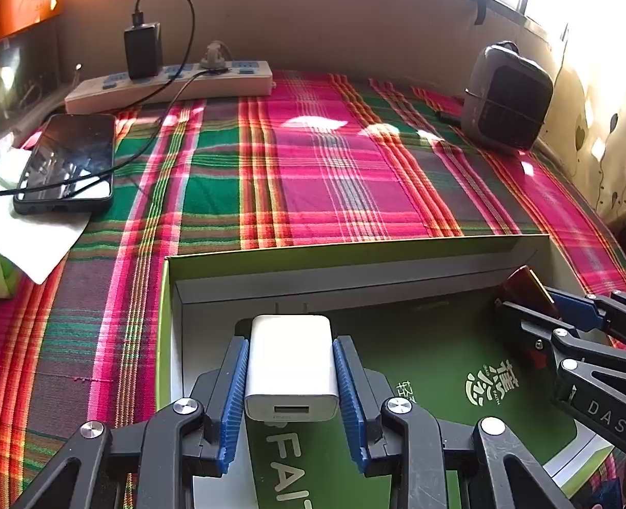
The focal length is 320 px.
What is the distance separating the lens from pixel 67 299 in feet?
0.44

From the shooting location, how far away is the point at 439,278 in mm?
175

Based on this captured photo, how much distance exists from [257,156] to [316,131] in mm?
77

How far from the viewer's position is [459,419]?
12.6 cm

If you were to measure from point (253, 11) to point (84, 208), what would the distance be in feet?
1.31

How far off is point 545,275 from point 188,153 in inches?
11.41

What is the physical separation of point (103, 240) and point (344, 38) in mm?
456

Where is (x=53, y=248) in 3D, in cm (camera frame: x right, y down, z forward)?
(-14.8, -0.5, 13.6)

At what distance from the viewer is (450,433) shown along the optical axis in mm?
70

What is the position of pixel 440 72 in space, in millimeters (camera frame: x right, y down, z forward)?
(232, -322, 462)

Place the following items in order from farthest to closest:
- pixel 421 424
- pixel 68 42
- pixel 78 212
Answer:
1. pixel 68 42
2. pixel 78 212
3. pixel 421 424

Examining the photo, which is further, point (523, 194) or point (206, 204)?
point (523, 194)

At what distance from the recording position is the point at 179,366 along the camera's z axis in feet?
0.39

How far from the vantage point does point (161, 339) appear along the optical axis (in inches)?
3.90

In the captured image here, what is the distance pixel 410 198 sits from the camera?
0.23 m

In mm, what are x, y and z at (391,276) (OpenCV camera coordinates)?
(41, 11, 162)

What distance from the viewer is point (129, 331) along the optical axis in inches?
5.20

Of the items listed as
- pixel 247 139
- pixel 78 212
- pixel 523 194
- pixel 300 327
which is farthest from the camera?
pixel 523 194

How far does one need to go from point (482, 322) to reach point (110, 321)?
20.4 centimetres

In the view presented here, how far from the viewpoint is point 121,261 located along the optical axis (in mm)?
157

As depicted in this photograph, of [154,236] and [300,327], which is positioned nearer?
[300,327]

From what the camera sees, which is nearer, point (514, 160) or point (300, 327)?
point (300, 327)

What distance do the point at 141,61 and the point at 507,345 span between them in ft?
1.43
